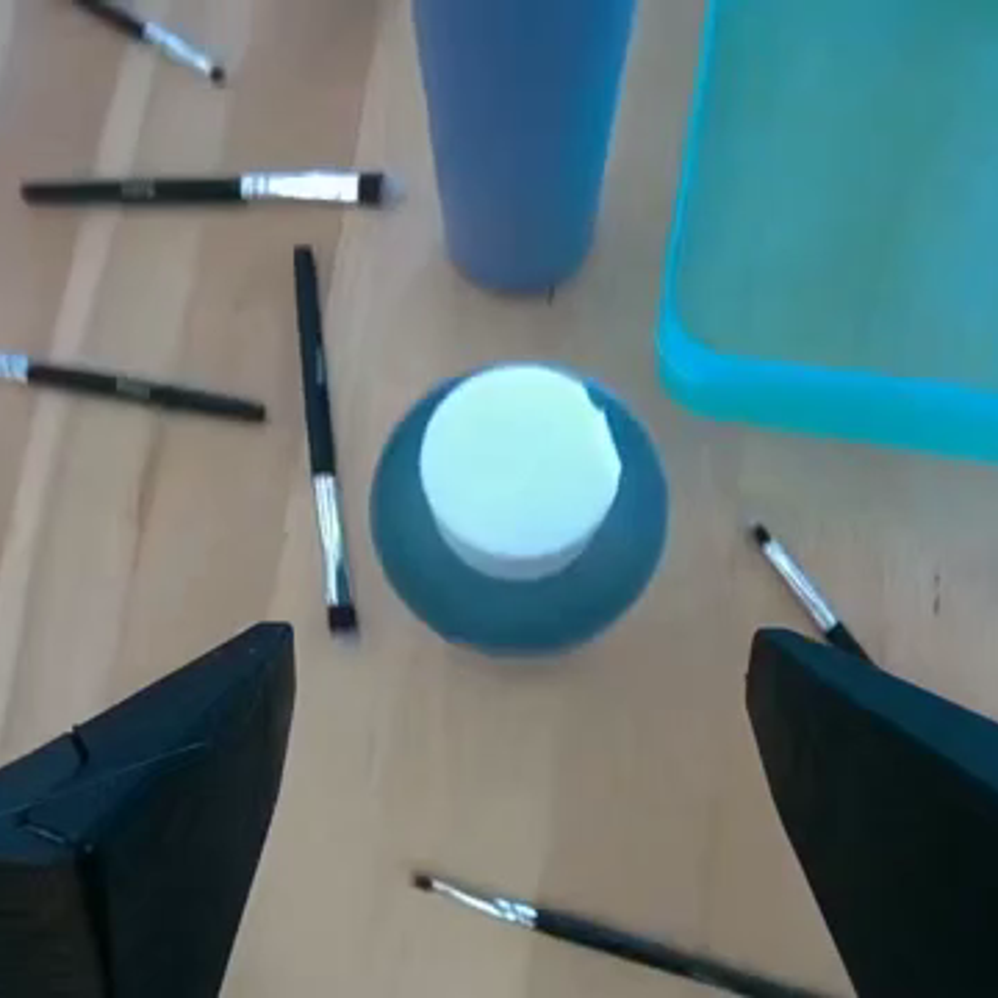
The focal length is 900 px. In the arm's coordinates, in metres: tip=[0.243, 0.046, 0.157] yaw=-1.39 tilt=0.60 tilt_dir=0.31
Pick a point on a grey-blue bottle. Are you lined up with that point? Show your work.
Grey-blue bottle: pixel (522, 56)
Spot straight below the gripper: (520, 707)
Offset right in the image: about 0.004 m
Offset up in the image: about 0.126 m
Image right, in the arm's axes = (cos(yaw), sin(yaw)) = (cos(-1.39), sin(-1.39)) = (0.180, -0.984)
Image up, in the arm's axes = (-sin(yaw), cos(yaw)) = (0.984, 0.180)
Move = offset right * image right + offset up * image up = 0.004 * (0.180, -0.984) + 0.126 * (0.984, 0.180) = (0.125, 0.019) m
Goal = tip + move = (0.243, 0.046) + (0.125, 0.019) = (0.368, 0.065) m
Length of the move = sqrt(0.125^2 + 0.019^2) = 0.126 m
Lined up (within 0.02 m)? 0.126 >= 0.02, so no
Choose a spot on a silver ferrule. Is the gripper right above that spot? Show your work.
Silver ferrule: pixel (320, 184)
Spot straight below the gripper: (520, 707)
Offset right in the image: about -0.065 m
Offset up in the image: about 0.175 m
Image right, in the arm's axes = (cos(yaw), sin(yaw)) = (cos(-1.39), sin(-1.39)) = (0.180, -0.984)
Image up, in the arm's axes = (-sin(yaw), cos(yaw)) = (0.984, 0.180)
Move = offset right * image right + offset up * image up = -0.065 * (0.180, -0.984) + 0.175 * (0.984, 0.180) = (0.161, 0.095) m
Goal = tip + move = (0.243, 0.046) + (0.161, 0.095) = (0.404, 0.141) m
Length of the move = sqrt(0.161^2 + 0.095^2) = 0.187 m
Lined up (within 0.02 m)? 0.187 >= 0.02, so no
